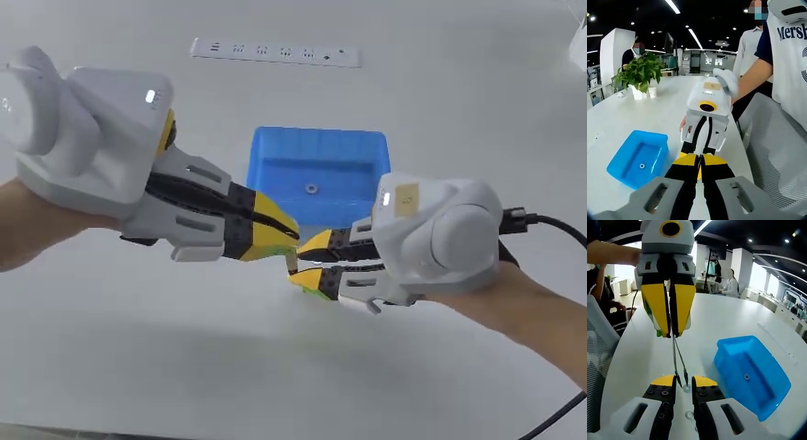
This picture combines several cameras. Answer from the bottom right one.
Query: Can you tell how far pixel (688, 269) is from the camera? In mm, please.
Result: approx. 104mm
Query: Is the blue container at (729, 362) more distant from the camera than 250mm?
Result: nope
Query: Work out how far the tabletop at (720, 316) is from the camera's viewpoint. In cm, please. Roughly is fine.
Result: approx. 41cm
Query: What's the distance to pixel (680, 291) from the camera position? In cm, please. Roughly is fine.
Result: approx. 9cm
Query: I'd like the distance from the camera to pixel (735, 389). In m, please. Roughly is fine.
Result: approx. 0.13m
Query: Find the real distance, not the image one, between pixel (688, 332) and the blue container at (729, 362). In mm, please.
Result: approx. 163mm
